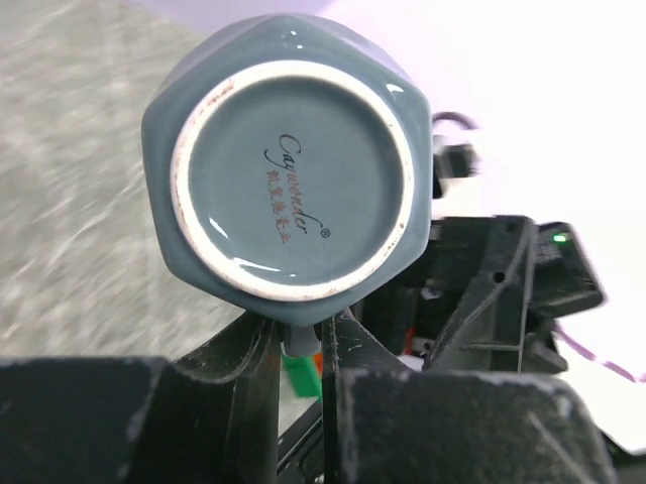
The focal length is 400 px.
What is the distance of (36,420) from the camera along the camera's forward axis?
0.03 meters

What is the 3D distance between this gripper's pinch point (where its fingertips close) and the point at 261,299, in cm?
6.5

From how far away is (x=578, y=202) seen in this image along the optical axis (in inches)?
26.35

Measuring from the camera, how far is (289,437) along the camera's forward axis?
57.0 centimetres

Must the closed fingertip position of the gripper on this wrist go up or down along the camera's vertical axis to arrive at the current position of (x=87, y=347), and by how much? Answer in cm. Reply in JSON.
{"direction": "down", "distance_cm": 8.7}

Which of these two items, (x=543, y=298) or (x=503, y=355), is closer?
(x=503, y=355)

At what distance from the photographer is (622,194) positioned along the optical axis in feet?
2.10

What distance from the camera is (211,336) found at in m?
0.52

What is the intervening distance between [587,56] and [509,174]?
214 millimetres

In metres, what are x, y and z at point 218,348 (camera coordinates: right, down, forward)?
(-0.022, 0.023, 0.086)

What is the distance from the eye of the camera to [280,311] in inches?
3.41

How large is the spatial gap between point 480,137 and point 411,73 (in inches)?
7.25

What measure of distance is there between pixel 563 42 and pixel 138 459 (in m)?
0.81

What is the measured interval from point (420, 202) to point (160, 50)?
0.72 meters

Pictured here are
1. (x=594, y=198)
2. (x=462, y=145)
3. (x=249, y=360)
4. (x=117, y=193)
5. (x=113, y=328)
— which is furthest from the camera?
(x=594, y=198)

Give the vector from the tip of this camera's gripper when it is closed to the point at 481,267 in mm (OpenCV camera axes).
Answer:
(98, -4, 76)

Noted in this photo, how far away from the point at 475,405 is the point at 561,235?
0.30m

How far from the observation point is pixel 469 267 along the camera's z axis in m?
0.25

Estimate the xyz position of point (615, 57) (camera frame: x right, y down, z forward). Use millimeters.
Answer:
(461, -293, 614)

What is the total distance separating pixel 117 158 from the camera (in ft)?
1.67

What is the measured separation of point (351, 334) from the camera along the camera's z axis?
0.10 m

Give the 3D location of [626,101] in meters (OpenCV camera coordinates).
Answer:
(0.481, -0.227, 0.617)

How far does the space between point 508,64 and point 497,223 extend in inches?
22.93

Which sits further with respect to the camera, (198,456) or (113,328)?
(113,328)

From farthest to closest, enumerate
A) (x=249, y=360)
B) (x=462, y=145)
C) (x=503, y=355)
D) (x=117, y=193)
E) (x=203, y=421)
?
1. (x=117, y=193)
2. (x=462, y=145)
3. (x=503, y=355)
4. (x=249, y=360)
5. (x=203, y=421)

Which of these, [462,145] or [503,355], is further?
[462,145]

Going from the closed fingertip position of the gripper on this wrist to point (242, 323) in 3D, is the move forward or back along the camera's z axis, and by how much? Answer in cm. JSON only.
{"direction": "back", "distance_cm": 4.8}
